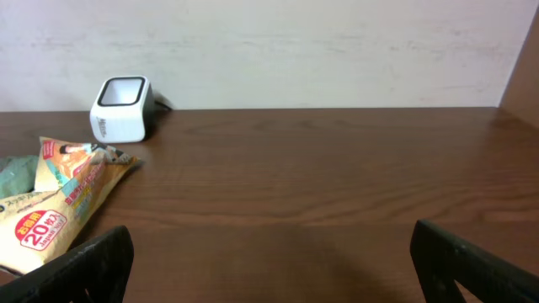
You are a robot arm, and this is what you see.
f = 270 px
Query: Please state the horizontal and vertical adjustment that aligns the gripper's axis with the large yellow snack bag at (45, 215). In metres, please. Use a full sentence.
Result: In gripper coordinates, pointing the fingers straight at the large yellow snack bag at (45, 215) calls for a shift of 0.217 metres left and 0.096 metres down.
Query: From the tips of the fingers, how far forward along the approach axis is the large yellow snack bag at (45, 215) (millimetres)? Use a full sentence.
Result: The remaining forward travel before the fingers are even with the large yellow snack bag at (45, 215) is 140 millimetres.
